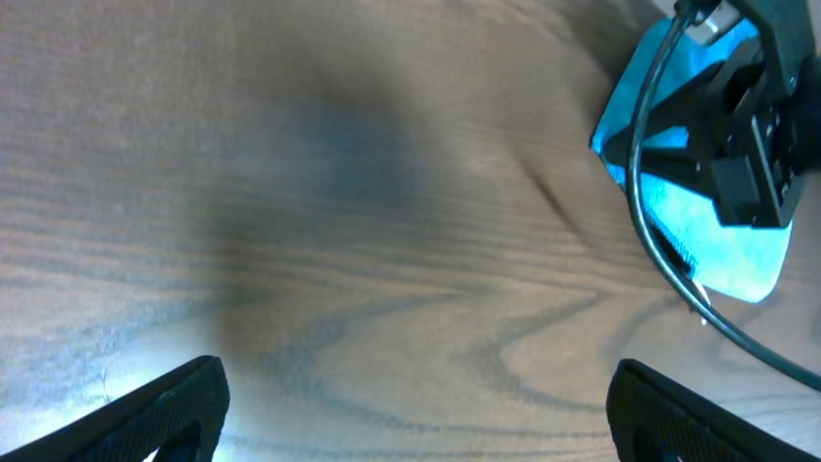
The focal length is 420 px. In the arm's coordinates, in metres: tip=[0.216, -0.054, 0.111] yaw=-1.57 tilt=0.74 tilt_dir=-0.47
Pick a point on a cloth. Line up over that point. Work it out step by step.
Cloth: at (734, 256)
Spot straight below the gripper: (317, 341)
Gap right in the picture ≈ 0.296 m
Gap up in the picture ≈ 0.058 m
Picture right, in the arm's axes = (cos(yaw), sin(yaw)) = (cos(-1.57), sin(-1.57)) = (0.001, -1.000)
Picture up, in the arm's axes = (-sin(yaw), cos(yaw)) = (1.000, 0.001)
Move = gap right * picture right + gap up * picture up = 0.296 * (0.001, -1.000) + 0.058 * (1.000, 0.001) = (0.058, -0.296) m
Target = tip + move = (0.216, -0.054) + (0.058, -0.296) = (0.274, -0.350) m
Distance to move = sqrt(0.058^2 + (-0.296)^2) = 0.302 m
Lined up before moving (within 0.02 m)? 0.302 >= 0.02, so no
